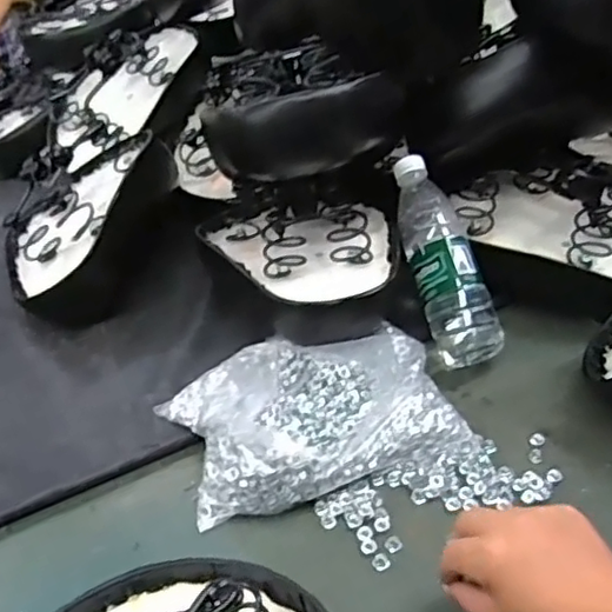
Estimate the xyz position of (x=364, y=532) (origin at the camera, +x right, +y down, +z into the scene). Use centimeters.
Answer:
(4.6, 18.0, 54.5)

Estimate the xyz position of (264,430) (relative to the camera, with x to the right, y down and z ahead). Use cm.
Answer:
(-3.5, 10.3, 57.9)

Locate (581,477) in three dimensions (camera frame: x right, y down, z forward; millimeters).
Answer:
(229, 142, 569)

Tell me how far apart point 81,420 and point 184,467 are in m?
0.11

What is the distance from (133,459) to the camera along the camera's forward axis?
62.3 cm

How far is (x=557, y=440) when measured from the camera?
2.018 feet

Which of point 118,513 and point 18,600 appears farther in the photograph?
point 118,513

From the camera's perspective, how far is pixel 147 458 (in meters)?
0.63

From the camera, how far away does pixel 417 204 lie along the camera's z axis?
28.31 inches

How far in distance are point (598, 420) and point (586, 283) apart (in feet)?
0.52

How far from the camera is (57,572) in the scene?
0.55m

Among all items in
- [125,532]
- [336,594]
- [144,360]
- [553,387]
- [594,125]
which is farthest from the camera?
[594,125]

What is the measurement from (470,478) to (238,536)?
0.20 meters

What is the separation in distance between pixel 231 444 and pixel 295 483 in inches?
2.44

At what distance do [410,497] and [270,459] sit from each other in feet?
0.40

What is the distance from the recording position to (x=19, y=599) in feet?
1.73

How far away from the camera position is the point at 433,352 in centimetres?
70.0

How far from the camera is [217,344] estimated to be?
0.73 metres

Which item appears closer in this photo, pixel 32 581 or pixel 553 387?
pixel 32 581

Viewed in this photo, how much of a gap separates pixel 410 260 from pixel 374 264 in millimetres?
38

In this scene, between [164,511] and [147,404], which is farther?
[147,404]

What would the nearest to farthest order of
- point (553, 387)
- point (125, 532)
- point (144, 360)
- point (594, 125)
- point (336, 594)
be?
point (336, 594), point (125, 532), point (553, 387), point (144, 360), point (594, 125)

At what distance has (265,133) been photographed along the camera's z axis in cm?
62.8
